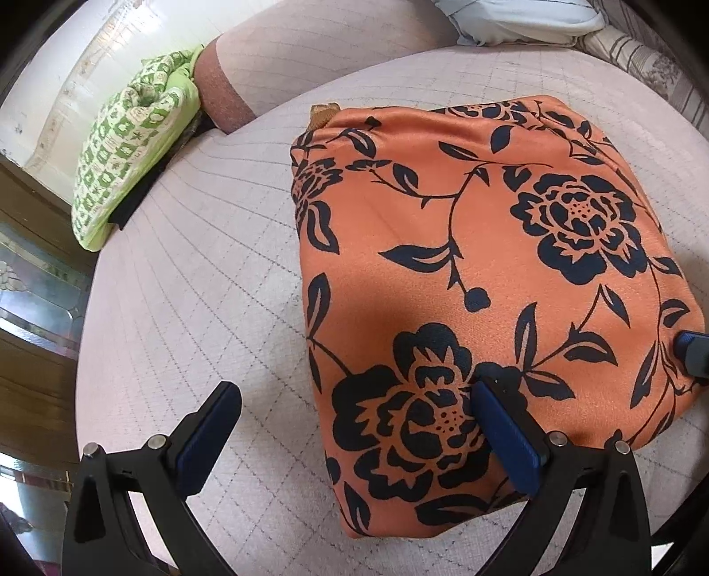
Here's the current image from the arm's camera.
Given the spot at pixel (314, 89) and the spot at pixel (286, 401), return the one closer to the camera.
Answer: spot at pixel (286, 401)
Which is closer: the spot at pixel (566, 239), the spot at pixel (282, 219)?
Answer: spot at pixel (566, 239)
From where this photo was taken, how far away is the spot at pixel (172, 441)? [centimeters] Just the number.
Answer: 6.1
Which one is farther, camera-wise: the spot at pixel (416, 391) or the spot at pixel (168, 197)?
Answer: spot at pixel (168, 197)
